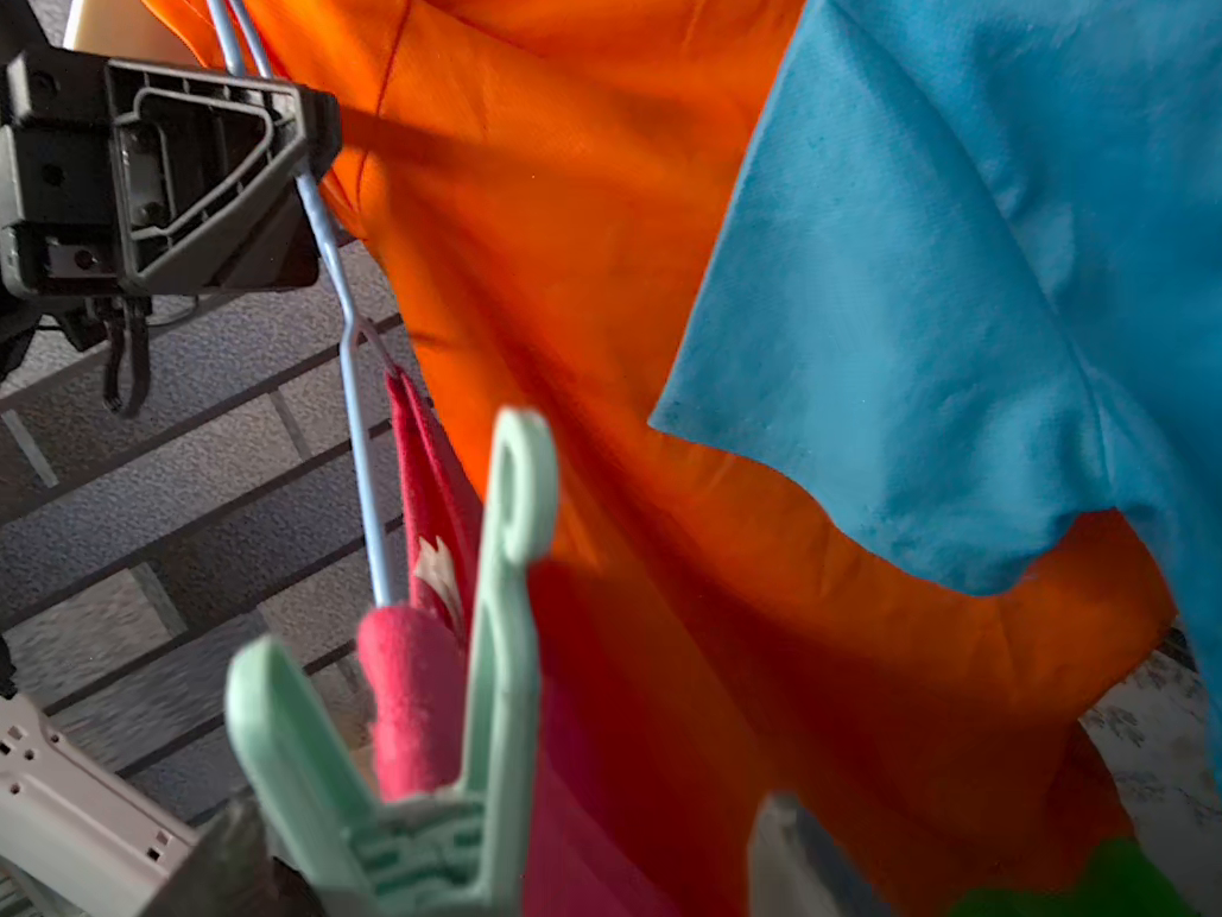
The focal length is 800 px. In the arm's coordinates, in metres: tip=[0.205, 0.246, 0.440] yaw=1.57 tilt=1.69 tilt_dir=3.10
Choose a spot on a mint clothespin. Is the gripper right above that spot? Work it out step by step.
Mint clothespin: at (474, 786)
Spot straight below the gripper: (508, 841)
Error right in the picture: about 0.000 m
Error up in the picture: about 0.000 m
Picture right, in the arm's axes = (cos(yaw), sin(yaw)) = (cos(1.57), sin(1.57)) = (0.001, 1.000)
Picture up, in the arm's axes = (-sin(yaw), cos(yaw)) = (-1.000, 0.001)
Move = error right * picture right + error up * picture up = 0.000 * (0.001, 1.000) + 0.000 * (-1.000, 0.001) = (0.000, 0.000) m
Goal = tip + move = (0.205, 0.246) + (0.000, 0.000) = (0.205, 0.246) m
Length of the move = sqrt(0.000^2 + 0.000^2) = 0.000 m
Lined up (within 0.02 m)? 0.000 < 0.02, so yes
